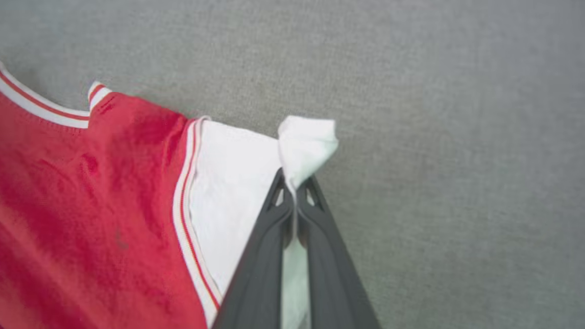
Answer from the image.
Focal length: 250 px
Taking depth into account, what's the distance between the spot at [510, 163] and the spot at [467, 311]?
a) 19.4 centimeters b) 9.9 centimeters c) 5.0 centimeters d) 38.3 centimeters
-> b)
Tell me by how much the spot at [66, 97] is farther from the camera than the spot at [160, 156].
a) 9.9 centimeters b) 5.8 centimeters c) 17.1 centimeters d) 3.3 centimeters
-> d)
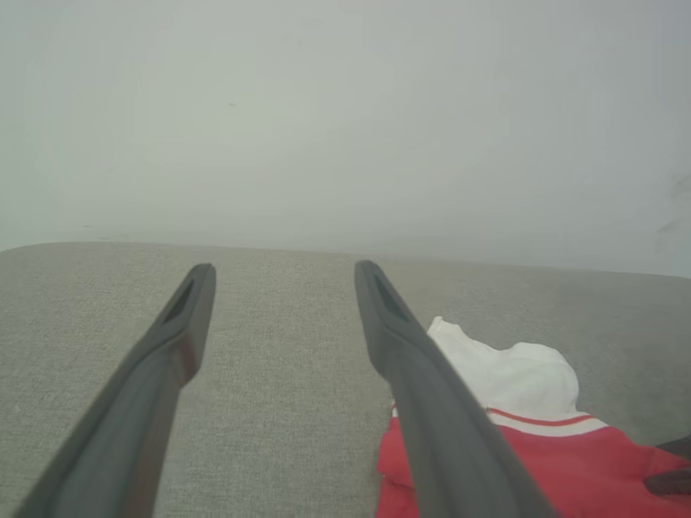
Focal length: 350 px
Taking depth into account, what's the distance between the spot at [93, 106] and the spot at [301, 112]?
a) 95.6 centimeters b) 47.0 centimeters c) 33.0 centimeters d) 67.0 centimeters
-> c)
Tell me by how much the spot at [616, 206] is farther from the camera than the spot at [301, 112].
a) 11.2 centimeters b) 16.1 centimeters
-> b)
